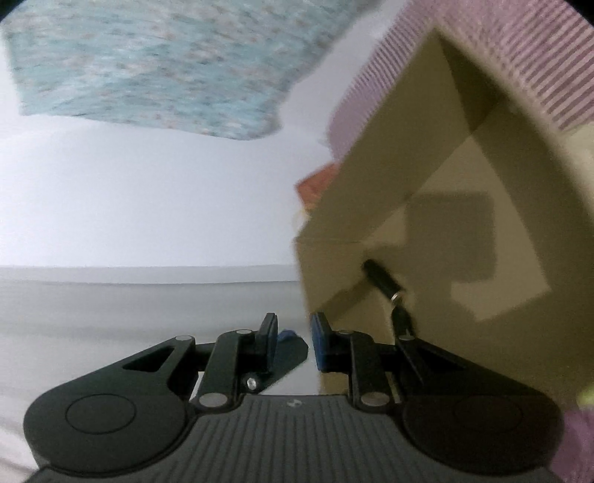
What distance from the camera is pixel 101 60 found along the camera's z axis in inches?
21.38

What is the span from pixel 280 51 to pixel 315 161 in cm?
48.4

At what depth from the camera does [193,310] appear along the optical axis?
1.060 m

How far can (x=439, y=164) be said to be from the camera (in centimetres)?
25.9

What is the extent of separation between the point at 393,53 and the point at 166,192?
790 millimetres

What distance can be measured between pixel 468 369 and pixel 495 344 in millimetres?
186

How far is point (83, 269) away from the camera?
703 millimetres

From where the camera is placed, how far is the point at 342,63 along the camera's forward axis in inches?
30.35

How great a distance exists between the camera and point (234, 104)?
905mm

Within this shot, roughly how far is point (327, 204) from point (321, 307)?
0.122 metres

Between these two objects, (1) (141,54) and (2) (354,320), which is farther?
(1) (141,54)

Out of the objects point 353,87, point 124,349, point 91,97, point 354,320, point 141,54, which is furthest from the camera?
point 124,349

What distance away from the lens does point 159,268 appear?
2.583 feet

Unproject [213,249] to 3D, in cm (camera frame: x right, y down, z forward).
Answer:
(-25.4, -1.0, 83.9)

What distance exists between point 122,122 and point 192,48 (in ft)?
1.458

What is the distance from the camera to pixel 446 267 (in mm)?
255

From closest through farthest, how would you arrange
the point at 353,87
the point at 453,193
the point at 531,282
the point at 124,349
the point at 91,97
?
the point at 531,282, the point at 453,193, the point at 353,87, the point at 91,97, the point at 124,349

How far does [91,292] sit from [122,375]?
116.6 cm

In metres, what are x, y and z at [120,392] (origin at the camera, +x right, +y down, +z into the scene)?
(-0.043, 0.035, 0.052)

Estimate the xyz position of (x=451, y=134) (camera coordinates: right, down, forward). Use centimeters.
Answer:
(15.2, -11.4, 21.9)

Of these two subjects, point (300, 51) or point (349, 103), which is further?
point (300, 51)

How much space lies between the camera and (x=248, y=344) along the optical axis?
0.090 metres

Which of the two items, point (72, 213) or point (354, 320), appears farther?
point (72, 213)
